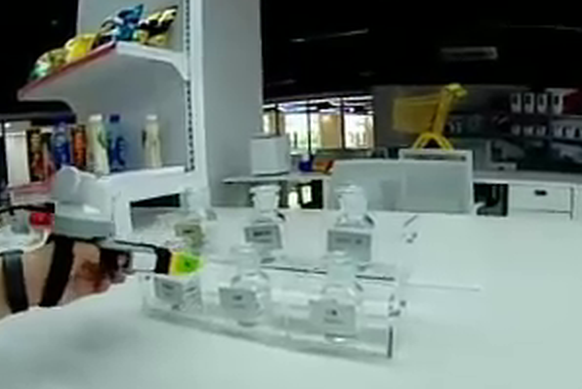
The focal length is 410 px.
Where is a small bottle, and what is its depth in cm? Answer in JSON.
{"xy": [247, 294], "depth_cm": 45.4}
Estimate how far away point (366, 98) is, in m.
5.272
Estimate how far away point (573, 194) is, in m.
2.055
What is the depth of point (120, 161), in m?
1.377
